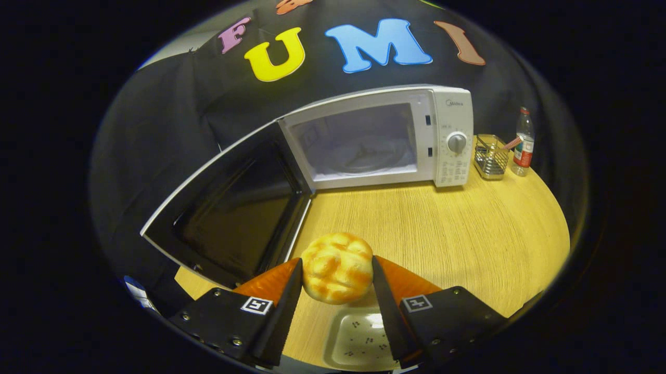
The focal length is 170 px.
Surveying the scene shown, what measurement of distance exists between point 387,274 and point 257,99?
34.30 inches

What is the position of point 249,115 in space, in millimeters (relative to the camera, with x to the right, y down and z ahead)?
(-440, -447, 681)

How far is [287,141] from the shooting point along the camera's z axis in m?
0.352

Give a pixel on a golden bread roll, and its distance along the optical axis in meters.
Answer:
(337,274), 0.114 meters

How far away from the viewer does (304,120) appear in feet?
1.017

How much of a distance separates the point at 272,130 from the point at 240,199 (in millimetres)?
176

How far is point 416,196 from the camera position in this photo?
339 millimetres

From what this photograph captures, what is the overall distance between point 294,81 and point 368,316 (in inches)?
33.62

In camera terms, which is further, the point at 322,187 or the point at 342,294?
the point at 322,187

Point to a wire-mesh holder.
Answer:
[490,158]

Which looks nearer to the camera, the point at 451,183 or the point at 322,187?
the point at 451,183

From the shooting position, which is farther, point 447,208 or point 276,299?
point 447,208

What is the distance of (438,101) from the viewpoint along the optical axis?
0.659 ft

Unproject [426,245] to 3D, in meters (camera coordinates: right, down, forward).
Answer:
(0.150, 0.102, 0.249)

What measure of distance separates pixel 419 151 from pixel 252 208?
324mm

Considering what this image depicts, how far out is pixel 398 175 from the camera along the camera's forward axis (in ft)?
1.181

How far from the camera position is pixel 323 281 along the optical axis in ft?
0.366

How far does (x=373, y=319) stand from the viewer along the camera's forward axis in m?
0.177

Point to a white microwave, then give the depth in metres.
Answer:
(447,129), 0.232 metres

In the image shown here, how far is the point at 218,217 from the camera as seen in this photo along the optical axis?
189 mm

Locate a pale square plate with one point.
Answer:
[359,340]

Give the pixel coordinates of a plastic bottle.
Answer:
[523, 143]
